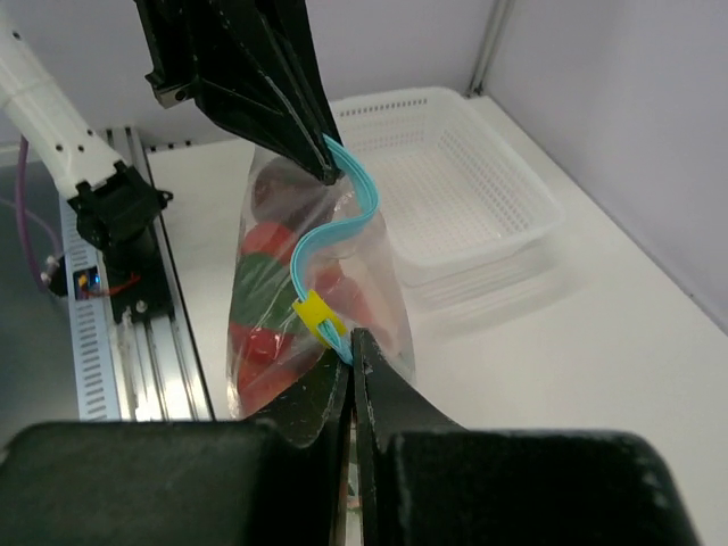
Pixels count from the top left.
[INFO] camera depth of the spot at (x=295, y=113): 20.5 cm.
[INFO] the spot at (x=370, y=117) range from camera: 74.9 cm.
[INFO] distant one of the spot at (x=716, y=331), the spot at (x=42, y=397): The spot at (x=716, y=331).
[INFO] the spot at (x=534, y=513) distance from viewpoint: 3.0 cm.
